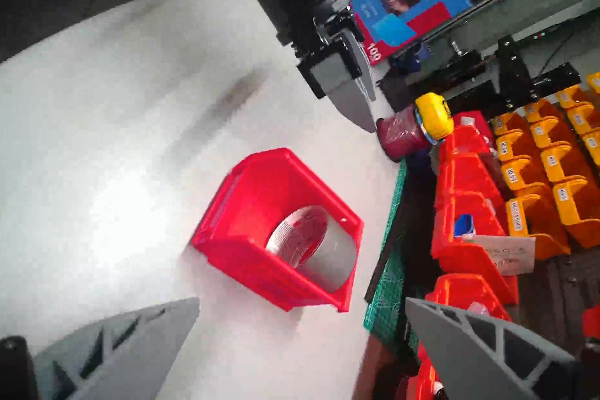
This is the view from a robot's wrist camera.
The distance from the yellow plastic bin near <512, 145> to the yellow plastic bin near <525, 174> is 9.8 centimetres.
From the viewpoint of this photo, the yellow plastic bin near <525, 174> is 55.3 centimetres away.
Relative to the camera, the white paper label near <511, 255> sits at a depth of 41.2 centimetres.
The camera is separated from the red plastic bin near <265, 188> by 32.6 centimetres.
